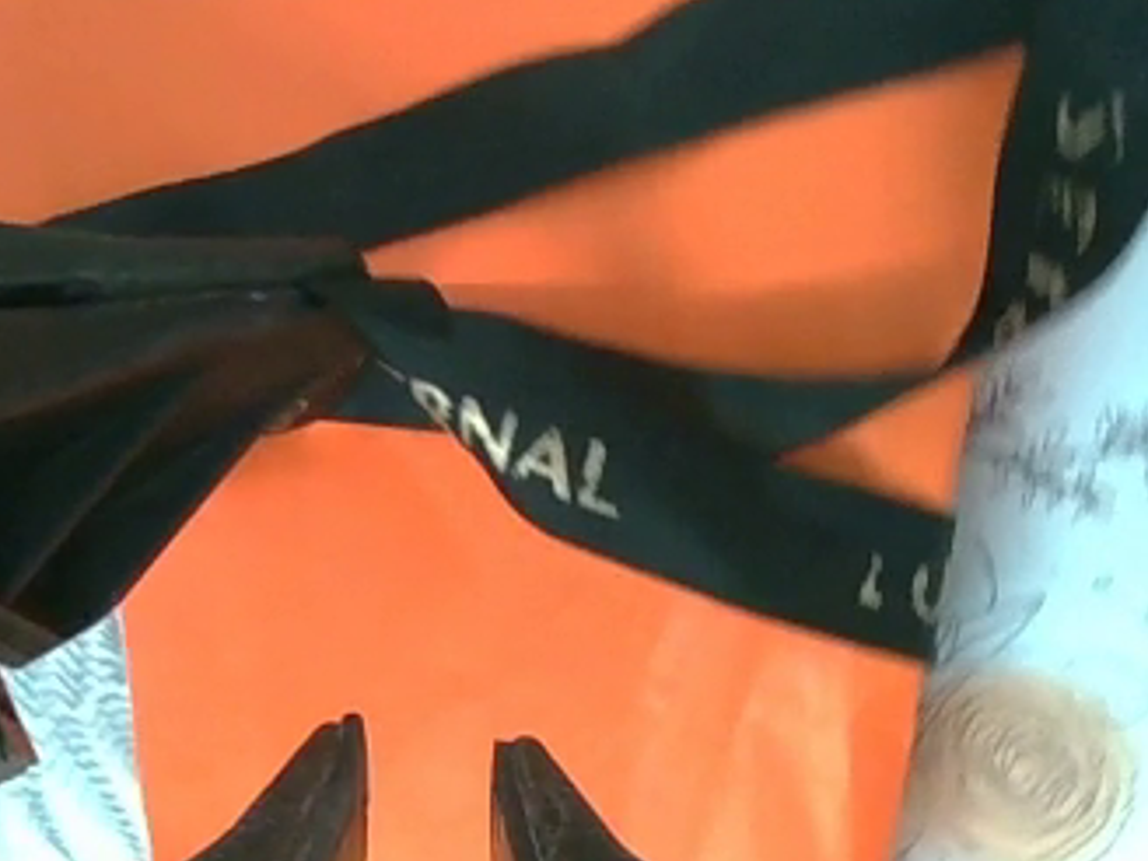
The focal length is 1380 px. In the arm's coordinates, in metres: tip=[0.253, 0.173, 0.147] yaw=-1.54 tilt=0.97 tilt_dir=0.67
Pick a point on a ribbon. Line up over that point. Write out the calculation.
Ribbon: at (715, 484)
Spot straight below the gripper: (828, 642)
Offset right in the image ≈ -0.014 m
Offset up in the image ≈ 0.024 m
Image right, in the arm's axes = (cos(yaw), sin(yaw)) = (cos(-1.54), sin(-1.54)) = (0.031, -1.000)
Image up, in the arm's axes = (-sin(yaw), cos(yaw)) = (1.000, 0.031)
Move = offset right · image right + offset up · image up = -0.014 · (0.031, -1.000) + 0.024 · (1.000, 0.031) = (0.024, 0.015) m
Goal = tip + move = (0.253, 0.173) + (0.024, 0.015) = (0.277, 0.188) m
Distance to move = √(0.024² + 0.015²) = 0.028 m
Lined up to begin with (within 0.02 m)? 0.028 ≥ 0.02, so no
